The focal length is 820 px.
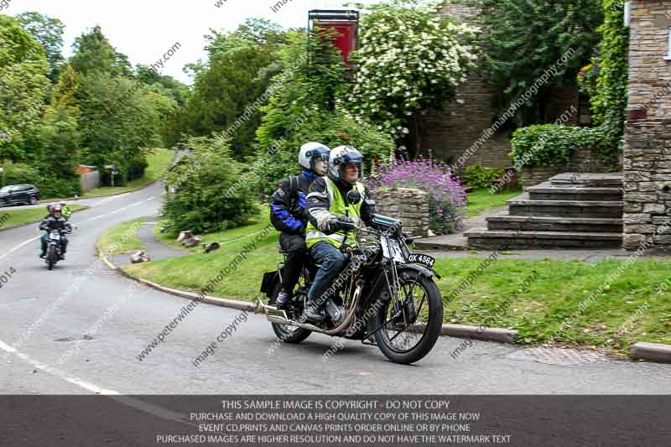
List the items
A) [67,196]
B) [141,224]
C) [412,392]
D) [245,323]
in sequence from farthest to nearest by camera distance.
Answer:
[67,196]
[141,224]
[245,323]
[412,392]

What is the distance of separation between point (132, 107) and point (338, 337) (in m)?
73.8

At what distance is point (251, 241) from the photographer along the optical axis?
78.3ft

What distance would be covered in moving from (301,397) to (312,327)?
213 cm

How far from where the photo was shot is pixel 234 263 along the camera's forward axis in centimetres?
1638

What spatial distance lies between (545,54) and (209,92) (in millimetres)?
32376

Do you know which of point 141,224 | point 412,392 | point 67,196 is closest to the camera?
point 412,392

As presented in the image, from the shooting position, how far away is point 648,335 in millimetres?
8164

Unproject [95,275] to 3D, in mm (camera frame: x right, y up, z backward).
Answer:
(-6213, -1345, -21125)

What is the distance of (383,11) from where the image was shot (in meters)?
31.8

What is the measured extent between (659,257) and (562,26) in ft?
61.3

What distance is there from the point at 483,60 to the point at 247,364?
86.3 feet

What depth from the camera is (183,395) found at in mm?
6645

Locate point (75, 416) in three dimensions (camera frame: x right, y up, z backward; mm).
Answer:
(-1918, -1425, -6035)

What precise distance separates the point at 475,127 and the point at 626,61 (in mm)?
10857

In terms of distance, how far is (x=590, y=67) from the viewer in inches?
1073

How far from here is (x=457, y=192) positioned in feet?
59.3

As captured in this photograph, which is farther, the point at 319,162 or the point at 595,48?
the point at 595,48

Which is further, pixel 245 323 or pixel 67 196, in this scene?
pixel 67 196

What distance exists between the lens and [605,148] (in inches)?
910

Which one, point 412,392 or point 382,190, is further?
point 382,190

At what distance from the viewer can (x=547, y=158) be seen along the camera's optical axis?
918 inches

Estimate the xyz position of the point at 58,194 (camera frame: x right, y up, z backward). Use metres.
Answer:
(-22.46, 2.38, -66.19)
